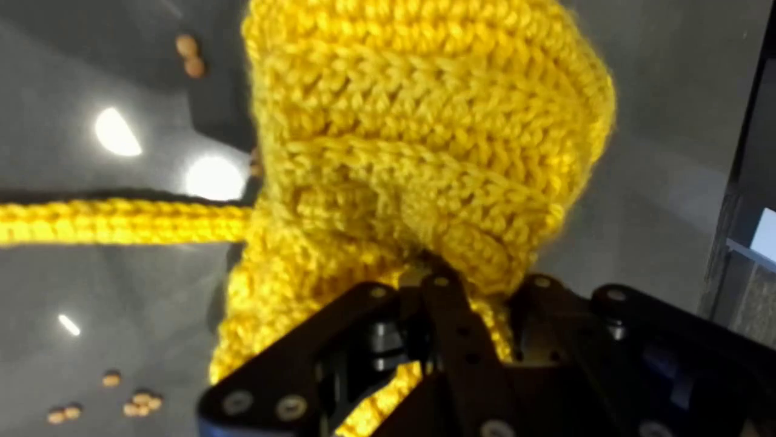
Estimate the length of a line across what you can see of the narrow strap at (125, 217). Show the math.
Actual span ≈ 1.5 cm
Opposite edges: (125, 199), (125, 244)
Span in the image = 244 - 199 = 45 px
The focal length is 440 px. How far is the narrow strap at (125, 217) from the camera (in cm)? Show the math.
Depth = focal length × actual span / span in the image = 440 × 1.5 / 45 = 14.7 cm
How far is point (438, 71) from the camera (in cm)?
11.7
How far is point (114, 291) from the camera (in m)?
0.16
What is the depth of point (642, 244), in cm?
26.2
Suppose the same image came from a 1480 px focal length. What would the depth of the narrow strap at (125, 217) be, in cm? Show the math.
Depth = focal length × actual span / span in the image = 1480 × 1.5 / 45 = 49.3 cm
